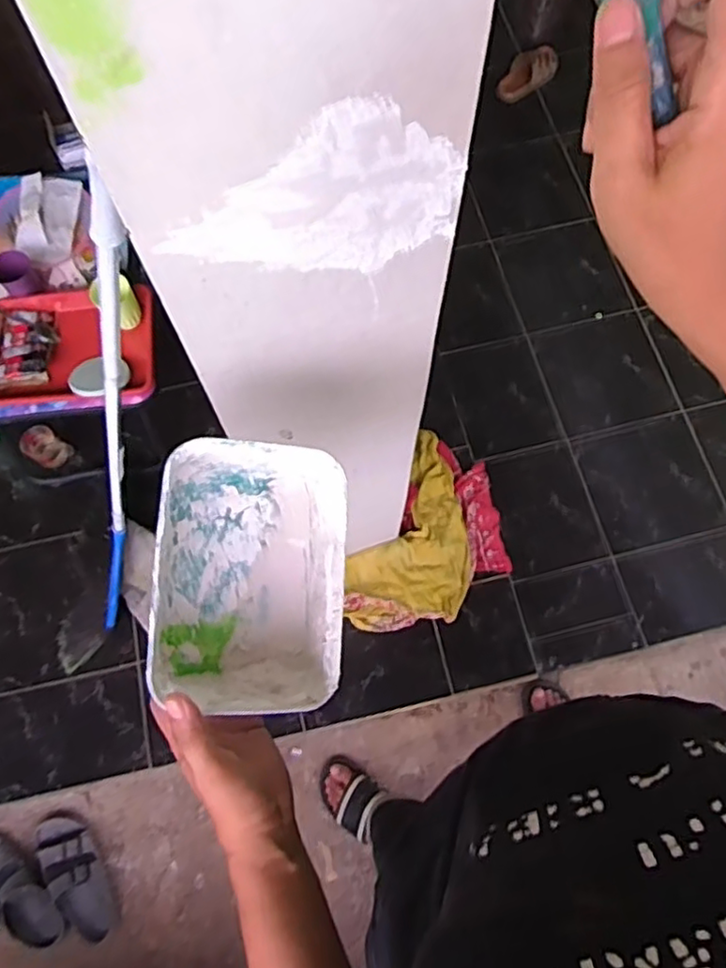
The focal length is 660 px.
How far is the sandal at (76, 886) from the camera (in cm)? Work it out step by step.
Edges: (53, 816), (100, 941)
Real size ≈ 25.9 cm
Apparent size = √((100 − 53)² + (941 − 816)²) = 134 px
Depth = focal length × real size / apparent size = 660 × 25.9 / 134 = 127.6 cm
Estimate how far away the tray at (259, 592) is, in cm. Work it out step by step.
Edges: (246, 441), (246, 716)
Real size ≈ 21.7 cm
Apparent size = 716 − 441 = 275 px
Depth = focal length × real size / apparent size = 660 × 21.7 / 275 = 52.1 cm
